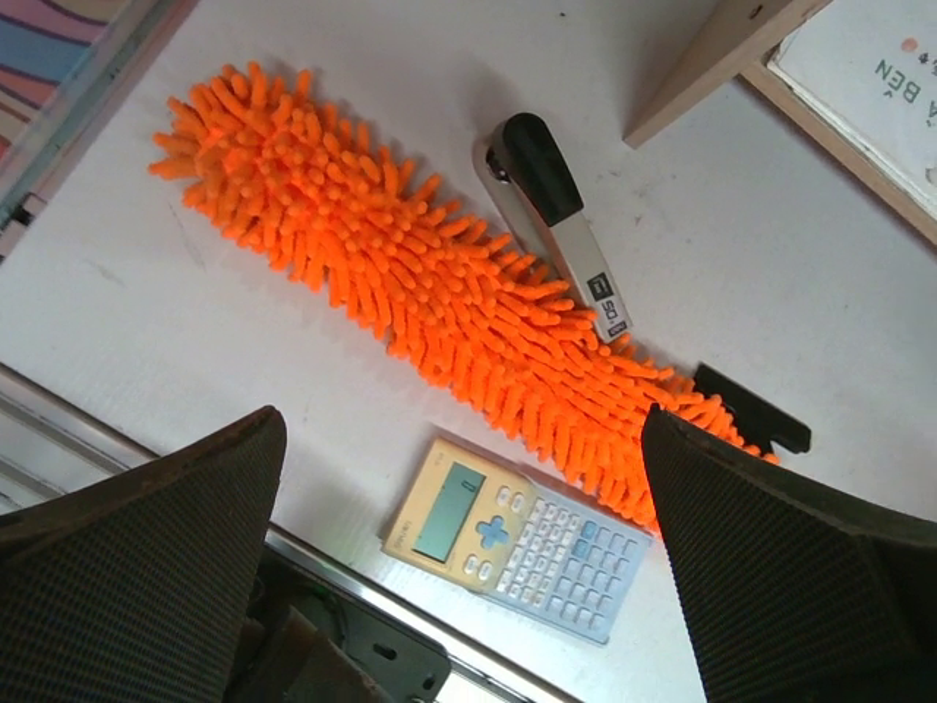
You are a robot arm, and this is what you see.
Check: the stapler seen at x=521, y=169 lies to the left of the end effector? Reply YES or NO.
NO
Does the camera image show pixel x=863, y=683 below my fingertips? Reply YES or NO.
YES
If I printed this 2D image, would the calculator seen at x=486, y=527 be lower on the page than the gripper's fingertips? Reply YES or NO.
YES
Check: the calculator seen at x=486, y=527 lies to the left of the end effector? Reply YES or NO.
NO
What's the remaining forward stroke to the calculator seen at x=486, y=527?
about 62 millimetres
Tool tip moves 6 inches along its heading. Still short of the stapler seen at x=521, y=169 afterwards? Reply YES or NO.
YES
